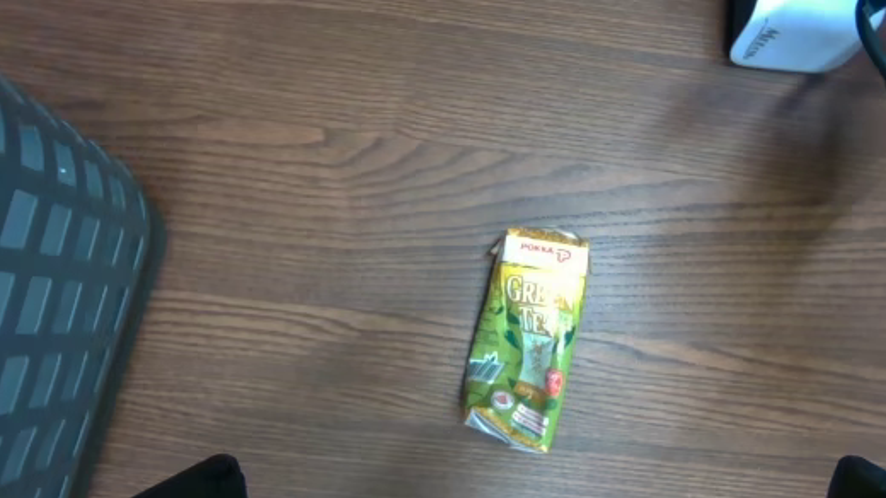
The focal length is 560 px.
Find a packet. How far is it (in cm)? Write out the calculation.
Location: (527, 331)
Endpoints: (503, 441), (546, 229)
Span in pixels = sqrt((546 - 503)^2 + (441 - 229)^2) = 216 px
Real span: about 13.3 cm
Distance = focal length * real span / span in pixels = 560 * 13.3 / 216 = 34.5 cm
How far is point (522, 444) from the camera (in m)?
0.332
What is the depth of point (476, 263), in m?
0.384
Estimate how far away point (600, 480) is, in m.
0.380
